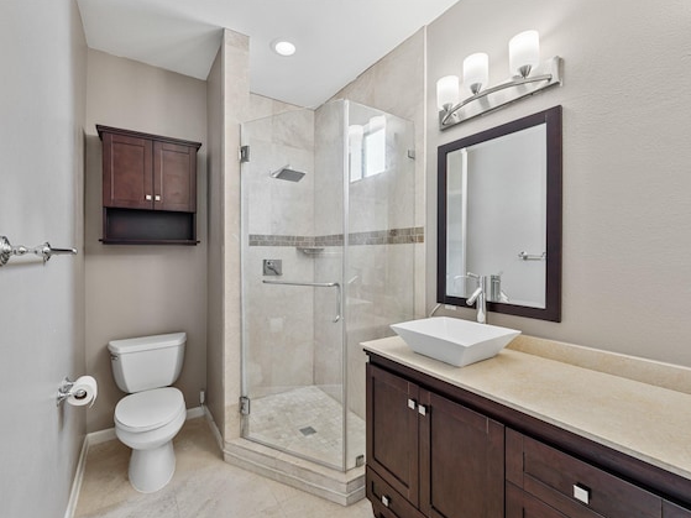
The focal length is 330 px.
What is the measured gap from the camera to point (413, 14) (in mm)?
1975

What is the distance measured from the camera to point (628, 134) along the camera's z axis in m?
1.30

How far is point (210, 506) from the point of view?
1.68 metres

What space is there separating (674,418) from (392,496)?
1085 mm

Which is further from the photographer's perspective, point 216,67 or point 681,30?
point 216,67

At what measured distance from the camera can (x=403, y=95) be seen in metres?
2.23

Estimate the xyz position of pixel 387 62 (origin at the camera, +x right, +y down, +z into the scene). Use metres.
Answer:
(0.28, -1.37, 2.35)

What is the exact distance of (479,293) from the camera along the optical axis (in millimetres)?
1708

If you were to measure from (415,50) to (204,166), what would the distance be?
5.63 feet

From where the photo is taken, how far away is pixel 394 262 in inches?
86.7

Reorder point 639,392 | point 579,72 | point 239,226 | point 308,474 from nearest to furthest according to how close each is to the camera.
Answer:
point 639,392 < point 579,72 < point 308,474 < point 239,226

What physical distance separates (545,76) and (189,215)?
234 centimetres

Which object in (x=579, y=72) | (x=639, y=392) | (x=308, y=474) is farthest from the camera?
(x=308, y=474)

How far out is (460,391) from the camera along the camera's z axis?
1.23m

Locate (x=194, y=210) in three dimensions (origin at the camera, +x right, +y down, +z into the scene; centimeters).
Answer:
(-111, -35, 236)

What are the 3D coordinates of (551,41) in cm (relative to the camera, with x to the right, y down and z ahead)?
(90, -95, 152)

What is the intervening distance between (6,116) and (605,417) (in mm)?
1825

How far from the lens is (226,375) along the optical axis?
2094 millimetres

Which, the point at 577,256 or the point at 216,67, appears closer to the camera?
the point at 577,256

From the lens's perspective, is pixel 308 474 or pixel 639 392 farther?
pixel 308 474

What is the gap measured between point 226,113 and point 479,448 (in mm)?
2206

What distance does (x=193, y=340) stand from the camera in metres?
2.52

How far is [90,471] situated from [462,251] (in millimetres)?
2562
